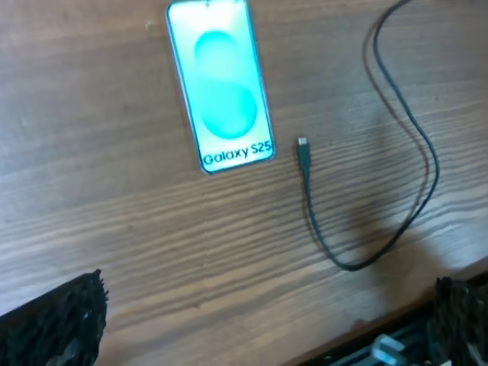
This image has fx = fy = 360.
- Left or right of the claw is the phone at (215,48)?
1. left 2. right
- 1
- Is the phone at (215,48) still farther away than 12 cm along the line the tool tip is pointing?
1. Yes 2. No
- 1
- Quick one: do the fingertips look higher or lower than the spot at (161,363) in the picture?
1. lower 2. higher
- 2
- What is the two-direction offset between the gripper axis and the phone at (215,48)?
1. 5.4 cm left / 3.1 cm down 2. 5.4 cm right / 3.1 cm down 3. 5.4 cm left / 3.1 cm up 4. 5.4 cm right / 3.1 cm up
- 3
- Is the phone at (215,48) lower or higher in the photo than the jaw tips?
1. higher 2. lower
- 1
